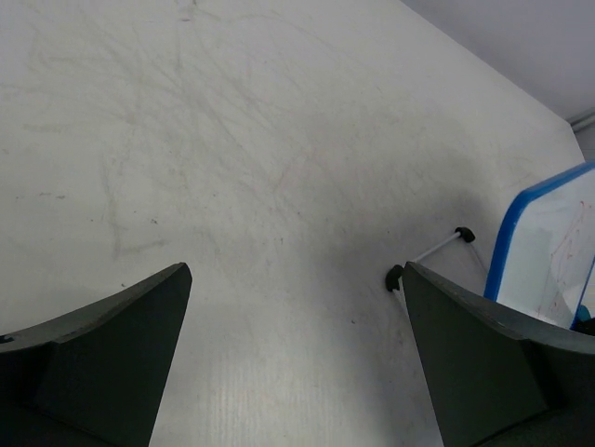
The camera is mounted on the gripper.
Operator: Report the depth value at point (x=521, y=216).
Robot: Looks like 16.4 centimeters.
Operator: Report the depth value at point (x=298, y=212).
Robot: Looks like 28.6 centimeters.
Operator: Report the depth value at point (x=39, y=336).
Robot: Looks like 7.5 centimeters.
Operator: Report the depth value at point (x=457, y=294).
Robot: Looks like 10.6 centimeters.
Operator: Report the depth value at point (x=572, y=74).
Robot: Looks like 70.2 centimeters.
